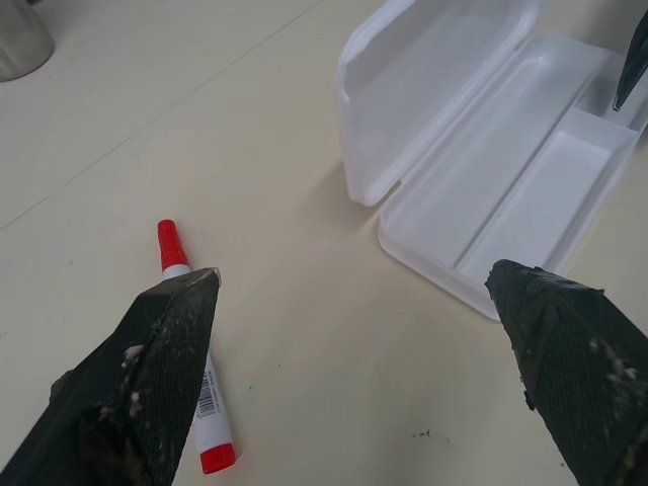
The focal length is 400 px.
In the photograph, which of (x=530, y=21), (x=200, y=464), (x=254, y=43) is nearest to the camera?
(x=200, y=464)

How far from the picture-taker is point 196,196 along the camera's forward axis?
0.826 ft

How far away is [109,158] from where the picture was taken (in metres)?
0.278

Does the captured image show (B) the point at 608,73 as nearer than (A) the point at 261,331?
No

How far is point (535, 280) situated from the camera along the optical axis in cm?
8.3

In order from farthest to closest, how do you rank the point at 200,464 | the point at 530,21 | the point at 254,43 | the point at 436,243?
1. the point at 254,43
2. the point at 530,21
3. the point at 436,243
4. the point at 200,464

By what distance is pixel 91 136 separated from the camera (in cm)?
29.2

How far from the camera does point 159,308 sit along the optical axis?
73 mm

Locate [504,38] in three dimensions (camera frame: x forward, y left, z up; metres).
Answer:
(0.263, -0.122, 0.137)

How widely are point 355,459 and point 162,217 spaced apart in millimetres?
173

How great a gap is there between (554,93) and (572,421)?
0.262m

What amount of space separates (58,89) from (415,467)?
1.219 ft

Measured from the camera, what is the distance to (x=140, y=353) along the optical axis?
0.063 metres

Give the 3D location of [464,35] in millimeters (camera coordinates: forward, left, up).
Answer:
(219, -79, 116)

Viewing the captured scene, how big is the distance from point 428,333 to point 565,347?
128 millimetres

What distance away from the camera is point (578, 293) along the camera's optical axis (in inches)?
2.93

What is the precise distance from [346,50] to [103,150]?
21.2 cm

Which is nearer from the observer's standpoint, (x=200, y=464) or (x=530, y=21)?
(x=200, y=464)

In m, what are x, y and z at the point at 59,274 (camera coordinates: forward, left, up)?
(0.232, 0.150, -0.017)

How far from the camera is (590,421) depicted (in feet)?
0.215

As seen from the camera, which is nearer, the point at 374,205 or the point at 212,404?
the point at 212,404

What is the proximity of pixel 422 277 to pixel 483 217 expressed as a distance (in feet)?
0.168

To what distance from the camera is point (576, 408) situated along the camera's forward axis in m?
0.069
